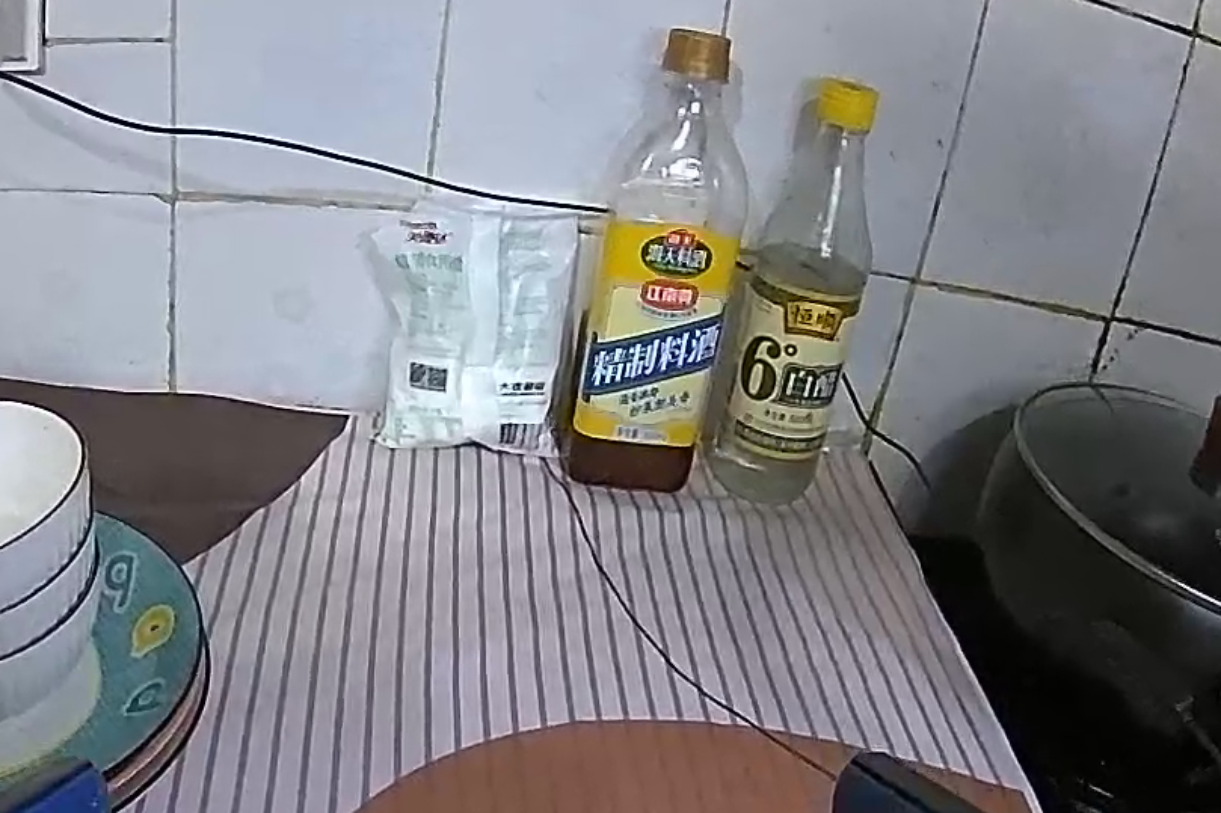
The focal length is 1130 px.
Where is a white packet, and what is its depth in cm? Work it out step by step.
Pixel: (473, 281)
Opposite edges: (470, 441), (475, 210)
Size in the image = √((475 − 470)² + (441 − 210)²) = 231 px
Real size ≈ 13.5 cm
Depth = focal length × real size ÷ size in the image = 1130 × 13.5 ÷ 231 = 66.0 cm
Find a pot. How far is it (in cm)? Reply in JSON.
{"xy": [1144, 533], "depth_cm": 49.0}
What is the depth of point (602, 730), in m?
0.494
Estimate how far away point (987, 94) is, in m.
0.591
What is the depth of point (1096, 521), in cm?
50.3
